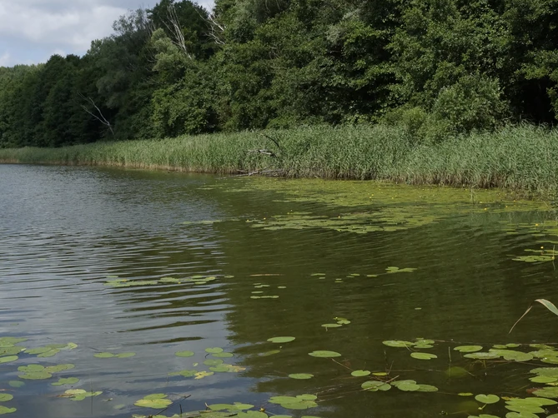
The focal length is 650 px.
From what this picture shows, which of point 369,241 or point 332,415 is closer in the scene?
point 332,415

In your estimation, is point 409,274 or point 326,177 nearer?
point 409,274

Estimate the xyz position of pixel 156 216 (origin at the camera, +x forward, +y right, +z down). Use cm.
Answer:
(1400, -265, 15)

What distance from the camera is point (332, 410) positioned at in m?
3.64

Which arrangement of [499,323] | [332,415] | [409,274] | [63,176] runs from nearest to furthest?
[332,415] < [499,323] < [409,274] < [63,176]

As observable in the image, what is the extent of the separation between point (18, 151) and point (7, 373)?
58993 mm

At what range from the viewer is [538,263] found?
25.0ft

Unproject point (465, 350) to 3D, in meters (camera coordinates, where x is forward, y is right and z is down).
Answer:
(4.61, 1.31, 1.00)

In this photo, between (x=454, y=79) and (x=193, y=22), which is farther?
(x=193, y=22)

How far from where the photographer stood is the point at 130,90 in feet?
180

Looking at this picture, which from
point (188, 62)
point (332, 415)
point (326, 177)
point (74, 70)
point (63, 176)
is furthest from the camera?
point (74, 70)

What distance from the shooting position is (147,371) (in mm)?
4358

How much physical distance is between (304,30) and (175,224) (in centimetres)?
2444

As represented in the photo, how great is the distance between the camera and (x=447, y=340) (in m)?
4.90

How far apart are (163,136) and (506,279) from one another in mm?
44030

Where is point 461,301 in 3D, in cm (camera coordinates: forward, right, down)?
(610, 170, 87)

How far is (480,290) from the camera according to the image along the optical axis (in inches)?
256

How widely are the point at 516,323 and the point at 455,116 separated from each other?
16802mm

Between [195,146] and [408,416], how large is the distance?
29.1 m

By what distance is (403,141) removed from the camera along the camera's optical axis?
70.6ft

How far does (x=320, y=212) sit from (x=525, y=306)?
25.0ft

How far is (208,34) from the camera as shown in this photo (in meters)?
53.1

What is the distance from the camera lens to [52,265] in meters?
8.55
